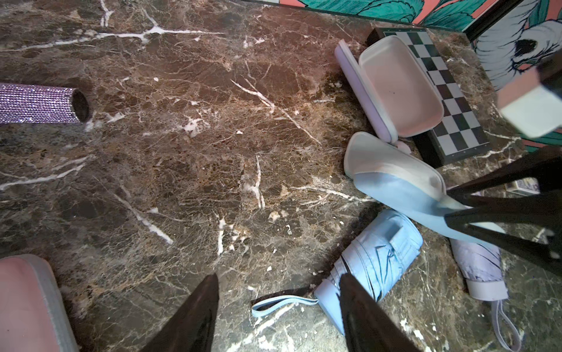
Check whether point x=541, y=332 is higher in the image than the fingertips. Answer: No
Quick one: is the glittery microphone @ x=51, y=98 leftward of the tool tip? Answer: Yes
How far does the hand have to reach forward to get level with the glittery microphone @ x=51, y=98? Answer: About 15.5 centimetres
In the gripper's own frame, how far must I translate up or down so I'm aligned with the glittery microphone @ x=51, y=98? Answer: Up 5.8 centimetres
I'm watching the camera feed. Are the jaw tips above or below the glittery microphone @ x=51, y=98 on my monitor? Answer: Below
